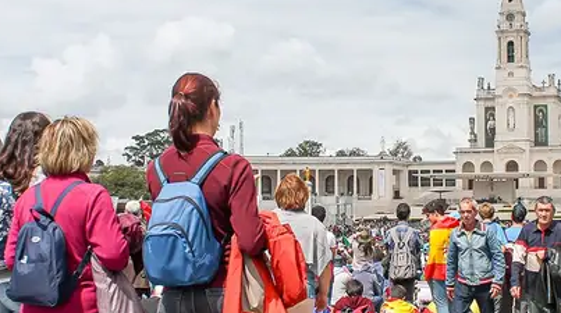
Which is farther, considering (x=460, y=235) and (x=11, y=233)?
(x=460, y=235)

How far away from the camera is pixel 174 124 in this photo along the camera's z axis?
4.52 metres

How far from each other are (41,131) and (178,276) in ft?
5.28

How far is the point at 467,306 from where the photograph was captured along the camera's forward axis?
9.23m

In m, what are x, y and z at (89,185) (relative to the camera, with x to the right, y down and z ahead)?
(-0.81, 0.12, 4.63)

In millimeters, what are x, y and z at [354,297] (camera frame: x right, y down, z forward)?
(798, 1515, 11476)

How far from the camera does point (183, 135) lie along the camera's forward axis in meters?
4.49

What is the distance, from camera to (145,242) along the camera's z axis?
171 inches

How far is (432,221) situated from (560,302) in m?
1.87

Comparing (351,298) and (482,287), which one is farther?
(351,298)

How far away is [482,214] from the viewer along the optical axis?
36.3 feet

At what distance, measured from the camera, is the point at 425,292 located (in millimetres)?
13499

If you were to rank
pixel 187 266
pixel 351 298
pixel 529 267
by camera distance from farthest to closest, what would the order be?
1. pixel 351 298
2. pixel 529 267
3. pixel 187 266

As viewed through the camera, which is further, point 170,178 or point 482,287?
point 482,287

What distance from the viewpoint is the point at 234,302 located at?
4250 mm

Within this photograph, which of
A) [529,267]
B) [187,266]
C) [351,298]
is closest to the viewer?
[187,266]

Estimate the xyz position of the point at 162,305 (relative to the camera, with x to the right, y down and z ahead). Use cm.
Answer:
(-48, 61, 442)

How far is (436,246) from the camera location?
402 inches

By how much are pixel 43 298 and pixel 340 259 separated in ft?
60.5

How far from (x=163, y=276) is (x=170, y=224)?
0.67 feet

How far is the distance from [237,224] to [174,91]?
0.69 meters

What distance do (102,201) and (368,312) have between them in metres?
7.24

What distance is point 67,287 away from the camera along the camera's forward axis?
4442 millimetres
